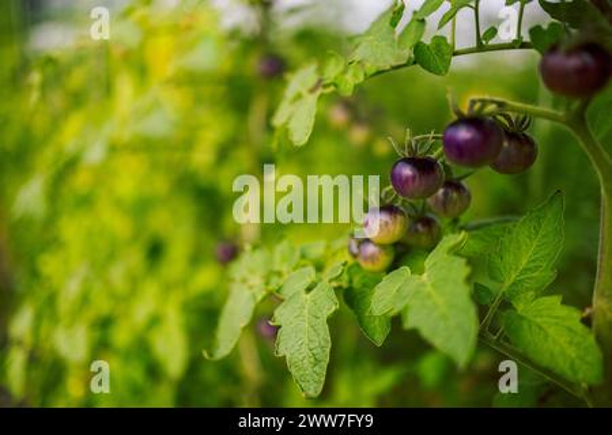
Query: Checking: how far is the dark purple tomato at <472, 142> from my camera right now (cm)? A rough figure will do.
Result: 55 cm
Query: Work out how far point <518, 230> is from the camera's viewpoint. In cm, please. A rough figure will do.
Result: 62 cm
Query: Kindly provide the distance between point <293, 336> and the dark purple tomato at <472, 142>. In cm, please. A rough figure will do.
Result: 15 cm
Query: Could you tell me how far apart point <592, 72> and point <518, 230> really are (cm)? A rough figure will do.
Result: 13 cm
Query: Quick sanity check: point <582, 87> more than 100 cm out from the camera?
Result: no
